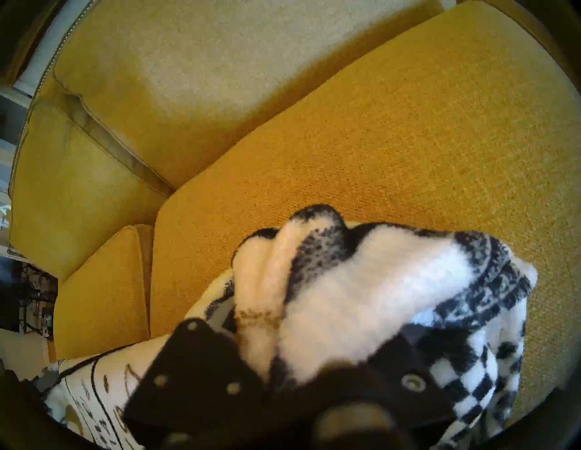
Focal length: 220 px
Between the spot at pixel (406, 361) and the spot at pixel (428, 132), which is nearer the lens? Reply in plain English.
Measured from the camera, the closer of the spot at pixel (428, 132) and the spot at pixel (406, 361) is the spot at pixel (406, 361).
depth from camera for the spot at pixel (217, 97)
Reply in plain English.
Looking through the camera, the spot at pixel (217, 97) is about 0.284 m away.
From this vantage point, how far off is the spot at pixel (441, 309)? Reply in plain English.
The depth at the spot at pixel (441, 309) is 0.070 m.
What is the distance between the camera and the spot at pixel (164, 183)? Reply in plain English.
Along the camera's viewing axis, the spot at pixel (164, 183) is 0.436 m out.
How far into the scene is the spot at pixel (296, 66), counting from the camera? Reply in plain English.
In this image, the depth of the spot at pixel (296, 66) is roughly 0.260 m.
